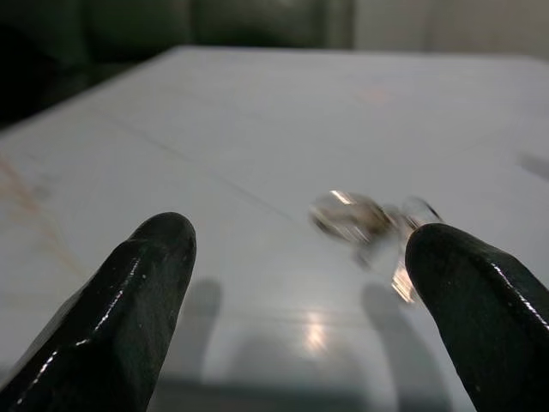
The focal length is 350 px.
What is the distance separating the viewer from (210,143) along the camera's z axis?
0.327m

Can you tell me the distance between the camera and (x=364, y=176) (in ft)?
0.865

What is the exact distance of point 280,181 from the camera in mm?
259

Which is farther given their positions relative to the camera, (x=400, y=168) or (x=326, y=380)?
(x=400, y=168)

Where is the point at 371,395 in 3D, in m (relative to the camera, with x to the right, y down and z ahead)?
(0.036, 0.073, 0.132)

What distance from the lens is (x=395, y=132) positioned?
0.350 m

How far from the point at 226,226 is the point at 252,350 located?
88mm

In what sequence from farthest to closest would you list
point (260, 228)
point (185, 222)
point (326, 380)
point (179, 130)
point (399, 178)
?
point (179, 130), point (399, 178), point (260, 228), point (326, 380), point (185, 222)

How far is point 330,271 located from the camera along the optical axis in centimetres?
17.8

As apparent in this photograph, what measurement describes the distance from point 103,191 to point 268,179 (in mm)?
118

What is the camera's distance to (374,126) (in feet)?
1.199

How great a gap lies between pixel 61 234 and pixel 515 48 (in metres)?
1.154

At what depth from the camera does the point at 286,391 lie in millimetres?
135

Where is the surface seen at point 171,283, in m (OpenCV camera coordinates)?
(-0.025, 0.019, 0.083)

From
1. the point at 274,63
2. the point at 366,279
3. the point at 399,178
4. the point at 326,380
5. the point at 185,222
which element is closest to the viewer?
the point at 185,222

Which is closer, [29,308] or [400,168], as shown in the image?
[29,308]

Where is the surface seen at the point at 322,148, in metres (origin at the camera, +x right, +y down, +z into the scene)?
(0.042, -0.049, 0.317)

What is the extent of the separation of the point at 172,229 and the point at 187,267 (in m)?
0.012

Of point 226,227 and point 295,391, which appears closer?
point 295,391

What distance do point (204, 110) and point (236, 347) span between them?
335 mm

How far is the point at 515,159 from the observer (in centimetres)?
29.4

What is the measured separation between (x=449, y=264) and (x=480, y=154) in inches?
10.37

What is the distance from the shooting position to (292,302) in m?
0.161
